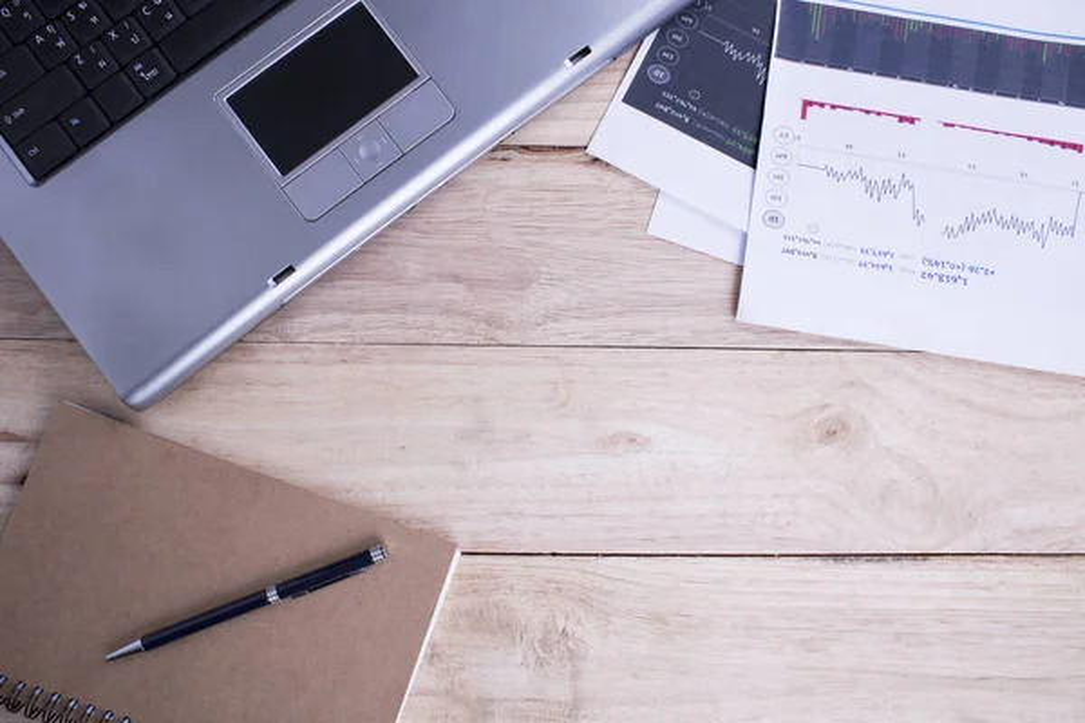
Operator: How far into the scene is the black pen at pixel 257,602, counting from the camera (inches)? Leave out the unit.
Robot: 27.8
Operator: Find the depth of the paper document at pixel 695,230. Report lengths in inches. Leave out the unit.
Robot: 29.4
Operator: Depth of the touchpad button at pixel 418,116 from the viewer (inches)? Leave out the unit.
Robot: 27.7
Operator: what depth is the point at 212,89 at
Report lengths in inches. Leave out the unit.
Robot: 27.2
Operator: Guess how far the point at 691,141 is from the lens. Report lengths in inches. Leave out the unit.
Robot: 29.5
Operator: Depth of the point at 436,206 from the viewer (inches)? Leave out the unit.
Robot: 29.3
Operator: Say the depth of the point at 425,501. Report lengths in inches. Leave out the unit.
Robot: 28.6
